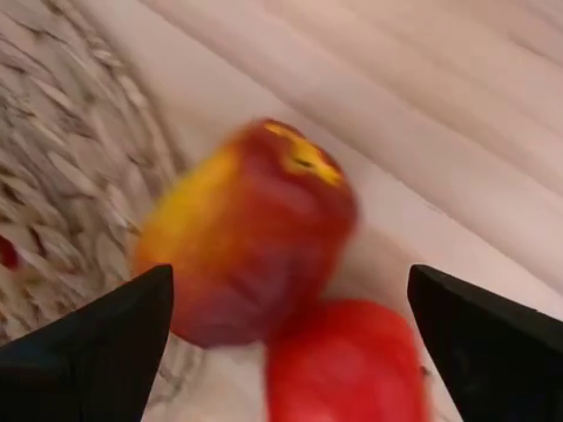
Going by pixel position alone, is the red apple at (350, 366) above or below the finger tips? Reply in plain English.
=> The red apple at (350, 366) appears below the finger tips in the photo.
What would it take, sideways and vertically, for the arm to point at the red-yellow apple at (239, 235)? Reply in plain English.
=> You point straight at the red-yellow apple at (239, 235) after moving 1.7cm left and 0.6cm up.
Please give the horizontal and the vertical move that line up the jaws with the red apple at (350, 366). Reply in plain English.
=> The sideways and vertical offset from the gripper's axis to the red apple at (350, 366) is 2.2cm right and 4.4cm down.
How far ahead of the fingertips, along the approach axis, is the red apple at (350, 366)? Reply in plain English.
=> The red apple at (350, 366) lies ahead of the gripper tips, along the gripper axis, by 1.3cm.
